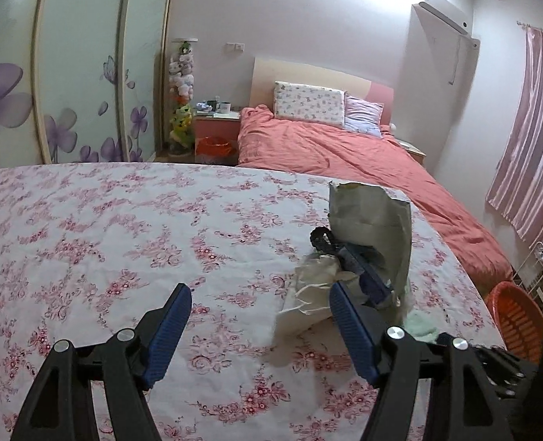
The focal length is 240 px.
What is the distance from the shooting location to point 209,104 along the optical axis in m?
2.04

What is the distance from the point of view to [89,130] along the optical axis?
1013 millimetres

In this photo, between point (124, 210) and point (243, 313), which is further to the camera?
point (124, 210)

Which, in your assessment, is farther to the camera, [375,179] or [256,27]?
[256,27]

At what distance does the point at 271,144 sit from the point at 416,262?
1204mm

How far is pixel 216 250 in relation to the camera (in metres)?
0.28

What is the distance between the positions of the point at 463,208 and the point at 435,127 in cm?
184.2

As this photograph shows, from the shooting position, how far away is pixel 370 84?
205.3 cm

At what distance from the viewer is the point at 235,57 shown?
1.90 metres

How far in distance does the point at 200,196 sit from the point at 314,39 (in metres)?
2.32

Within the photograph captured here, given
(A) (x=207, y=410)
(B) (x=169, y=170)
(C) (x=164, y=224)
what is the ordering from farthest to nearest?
(B) (x=169, y=170) → (C) (x=164, y=224) → (A) (x=207, y=410)

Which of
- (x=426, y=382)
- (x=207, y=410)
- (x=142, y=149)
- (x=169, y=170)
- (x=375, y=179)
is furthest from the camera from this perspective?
(x=142, y=149)

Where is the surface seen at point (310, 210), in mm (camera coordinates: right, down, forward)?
(62, -16, 381)

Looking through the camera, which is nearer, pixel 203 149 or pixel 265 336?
pixel 265 336

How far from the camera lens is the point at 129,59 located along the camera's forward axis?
1196mm

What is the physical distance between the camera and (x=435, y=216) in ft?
3.37

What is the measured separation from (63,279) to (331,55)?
8.439ft

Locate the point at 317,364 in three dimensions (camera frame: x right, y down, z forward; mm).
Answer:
(42, 125, 182)

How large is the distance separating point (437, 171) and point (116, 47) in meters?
3.75

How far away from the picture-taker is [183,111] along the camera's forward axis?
6.501 ft

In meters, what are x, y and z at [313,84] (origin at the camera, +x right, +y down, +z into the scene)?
(0.408, -1.295, 2.027)

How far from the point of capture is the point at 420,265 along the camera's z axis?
1.019 feet

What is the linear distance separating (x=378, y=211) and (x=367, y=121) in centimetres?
231.3
